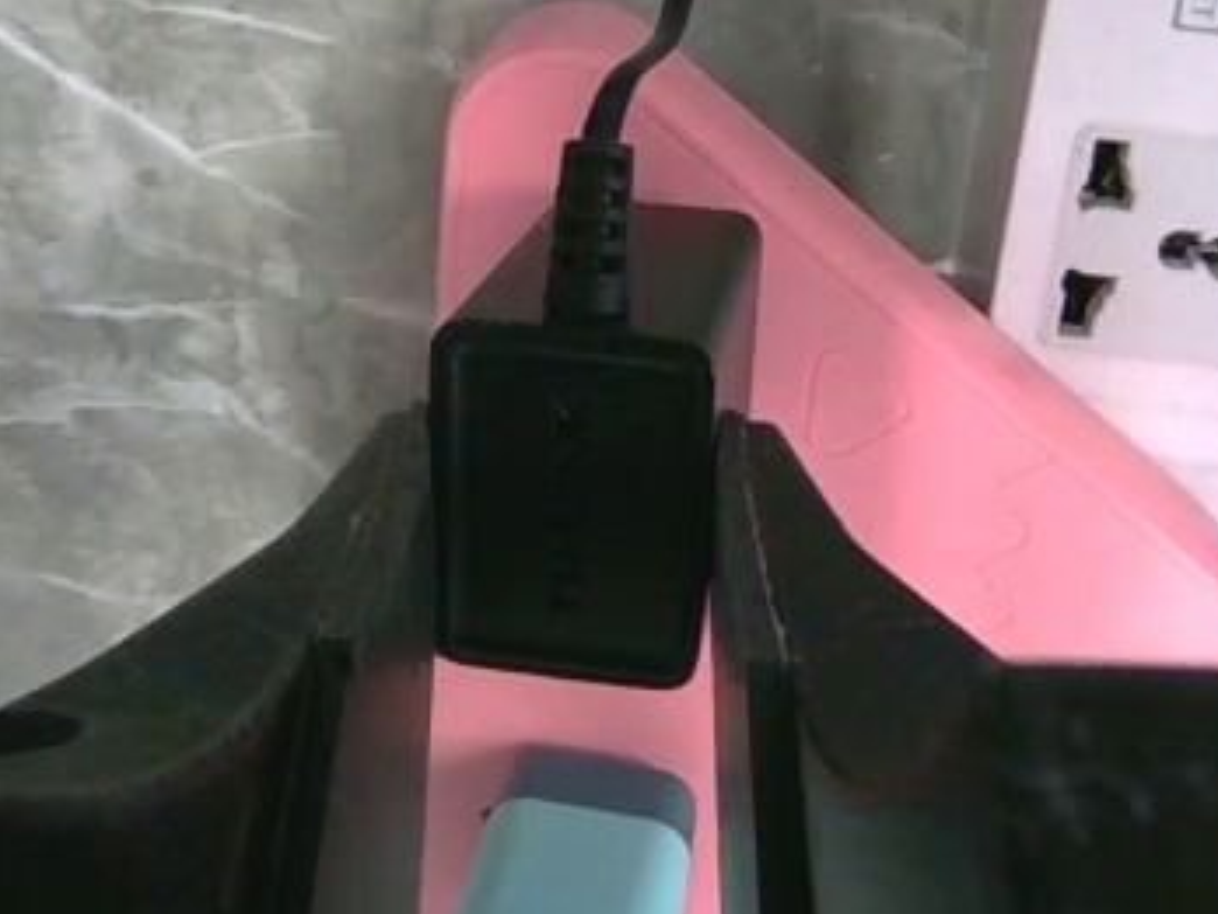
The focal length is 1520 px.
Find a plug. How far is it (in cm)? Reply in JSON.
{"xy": [579, 407], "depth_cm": 13.3}
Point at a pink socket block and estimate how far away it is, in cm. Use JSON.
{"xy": [1002, 499], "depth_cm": 19.6}
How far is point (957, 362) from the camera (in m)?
0.19
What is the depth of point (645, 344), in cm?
13.3
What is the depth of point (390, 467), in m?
0.13
